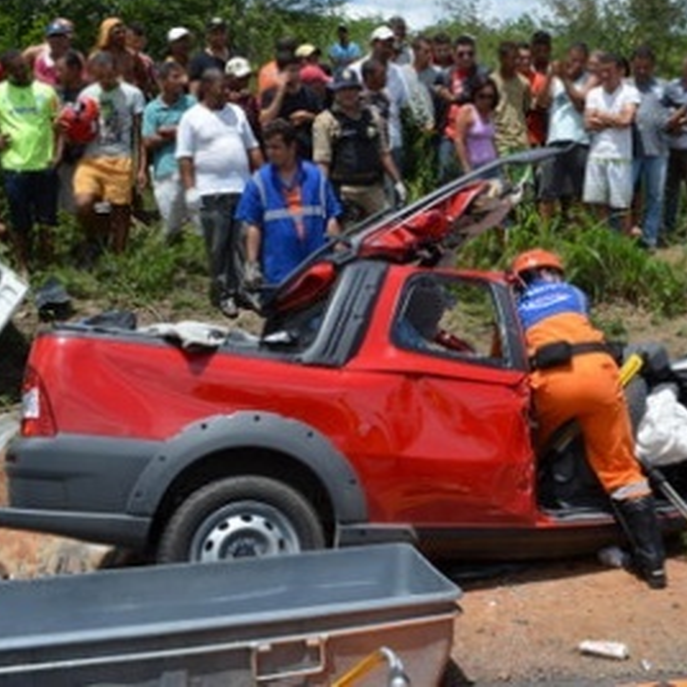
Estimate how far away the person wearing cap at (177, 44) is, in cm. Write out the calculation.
Edges: (183, 26), (183, 68)
True size ≈ 36.2 cm
Apparent size = 68 - 26 = 42 px
Focal length ≈ 1340 px
Depth = focal length × true size / apparent size = 1340 × 36.2 / 42 = 1155.0 cm
